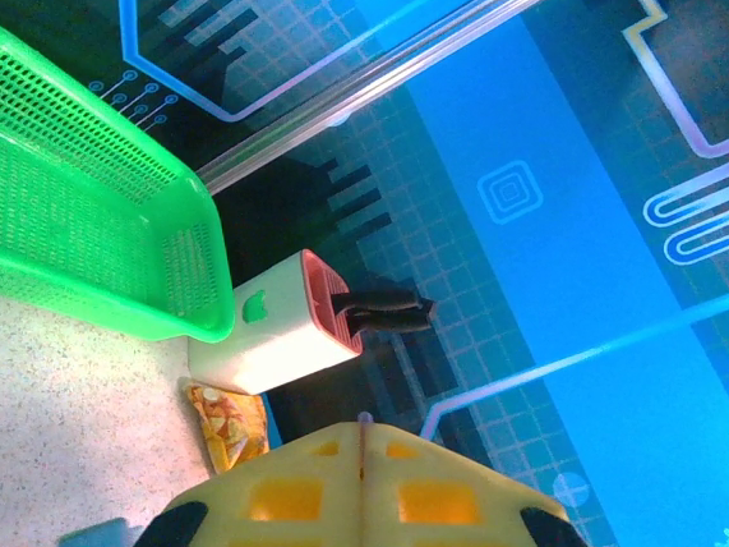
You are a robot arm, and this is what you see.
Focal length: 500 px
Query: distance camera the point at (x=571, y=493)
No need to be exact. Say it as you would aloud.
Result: Sixty-five centimetres
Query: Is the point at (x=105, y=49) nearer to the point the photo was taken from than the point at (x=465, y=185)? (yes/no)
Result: Yes
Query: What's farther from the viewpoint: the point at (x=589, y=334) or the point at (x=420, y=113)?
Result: The point at (x=420, y=113)
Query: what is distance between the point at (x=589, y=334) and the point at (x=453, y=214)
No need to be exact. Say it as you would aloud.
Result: Twenty-five centimetres
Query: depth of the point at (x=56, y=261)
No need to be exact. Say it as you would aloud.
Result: Fifty-three centimetres
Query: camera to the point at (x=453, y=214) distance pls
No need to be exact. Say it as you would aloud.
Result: Seventy-four centimetres
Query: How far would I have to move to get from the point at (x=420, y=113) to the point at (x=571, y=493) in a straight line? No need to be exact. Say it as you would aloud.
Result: Fifty-eight centimetres
